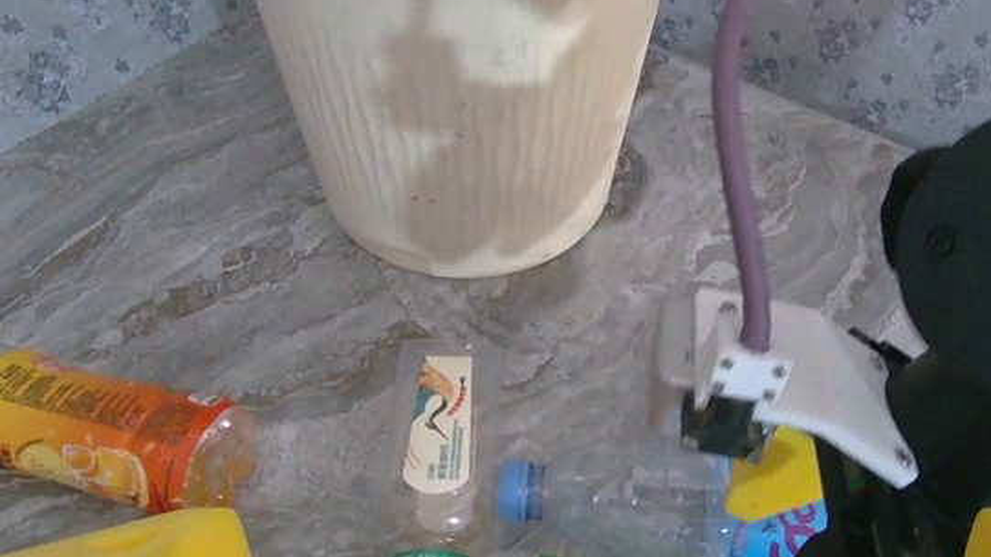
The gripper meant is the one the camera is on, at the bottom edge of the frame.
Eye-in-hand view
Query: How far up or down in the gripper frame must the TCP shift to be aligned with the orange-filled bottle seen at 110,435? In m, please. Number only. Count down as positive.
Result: 0.14
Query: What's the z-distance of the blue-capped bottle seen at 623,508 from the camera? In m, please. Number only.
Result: 0.41
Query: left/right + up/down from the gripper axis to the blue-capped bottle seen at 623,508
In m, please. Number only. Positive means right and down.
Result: [0.01, 0.22]
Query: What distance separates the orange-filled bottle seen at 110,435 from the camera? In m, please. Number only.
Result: 0.34
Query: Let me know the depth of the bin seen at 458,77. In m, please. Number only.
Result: 0.35
